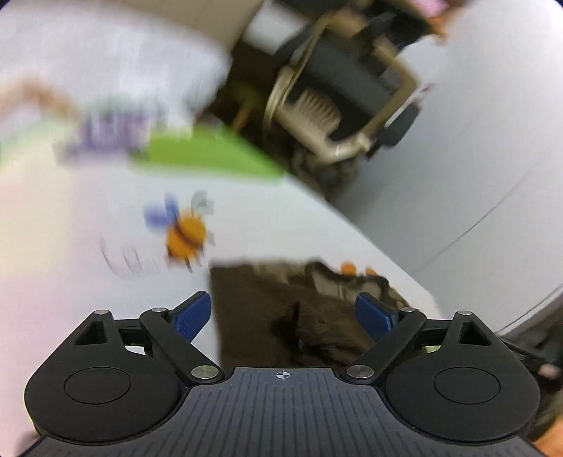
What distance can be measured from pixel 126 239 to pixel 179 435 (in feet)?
0.686

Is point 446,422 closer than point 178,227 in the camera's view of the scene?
Yes

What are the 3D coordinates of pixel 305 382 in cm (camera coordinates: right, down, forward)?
(0.5, 3.5, 5.5)

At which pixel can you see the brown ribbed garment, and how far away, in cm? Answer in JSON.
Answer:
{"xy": [267, 309], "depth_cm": 23.5}

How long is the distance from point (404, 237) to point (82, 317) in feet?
3.737

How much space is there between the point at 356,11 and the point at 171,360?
1.746m

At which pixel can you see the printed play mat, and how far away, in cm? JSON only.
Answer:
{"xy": [88, 281], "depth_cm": 16.7}

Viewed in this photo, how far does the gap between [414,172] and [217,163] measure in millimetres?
1069

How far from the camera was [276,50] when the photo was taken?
0.938 metres

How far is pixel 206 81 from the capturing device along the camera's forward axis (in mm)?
595

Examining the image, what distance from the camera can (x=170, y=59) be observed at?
22.17 inches

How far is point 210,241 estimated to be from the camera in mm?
259

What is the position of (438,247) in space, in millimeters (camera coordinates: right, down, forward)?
(594, 60, 901)

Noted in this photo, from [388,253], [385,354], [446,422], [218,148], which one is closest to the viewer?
[446,422]

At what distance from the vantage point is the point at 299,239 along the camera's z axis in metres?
0.337

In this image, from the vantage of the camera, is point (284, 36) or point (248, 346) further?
point (284, 36)

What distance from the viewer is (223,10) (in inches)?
29.52

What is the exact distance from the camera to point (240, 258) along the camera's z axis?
0.271 m

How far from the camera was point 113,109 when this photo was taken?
11.72 inches
